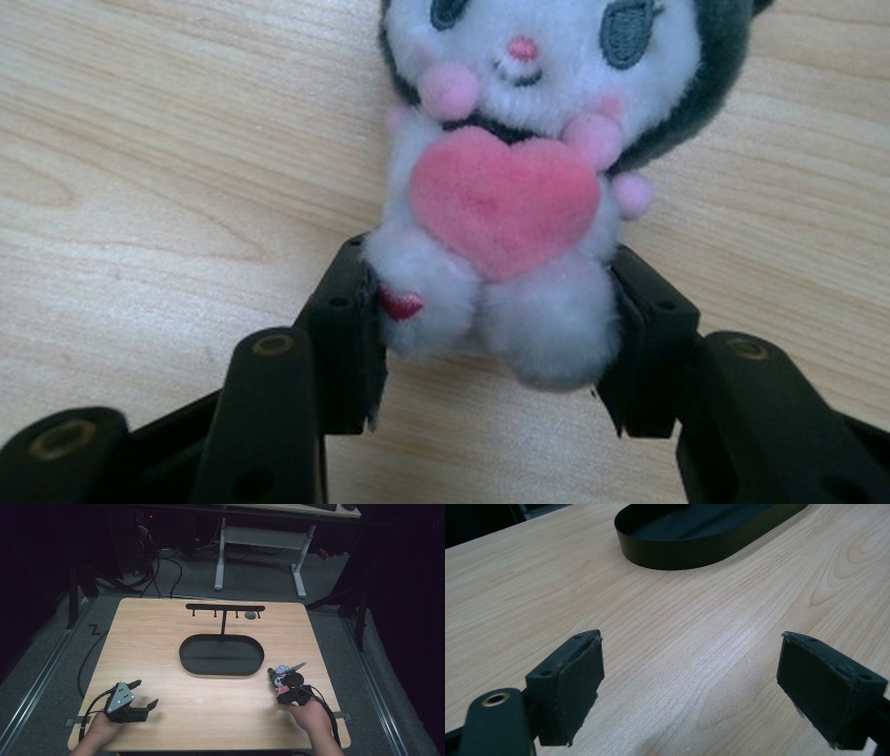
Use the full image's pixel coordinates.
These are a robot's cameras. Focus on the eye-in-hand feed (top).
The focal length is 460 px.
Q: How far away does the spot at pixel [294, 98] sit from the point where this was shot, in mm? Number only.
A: 117
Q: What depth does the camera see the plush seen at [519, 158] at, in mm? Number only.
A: 70
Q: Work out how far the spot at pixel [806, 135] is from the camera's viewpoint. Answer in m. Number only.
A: 0.131
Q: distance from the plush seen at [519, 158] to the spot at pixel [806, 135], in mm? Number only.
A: 113
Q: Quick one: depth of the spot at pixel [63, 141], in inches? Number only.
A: 4.4
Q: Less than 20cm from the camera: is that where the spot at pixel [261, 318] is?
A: Yes.
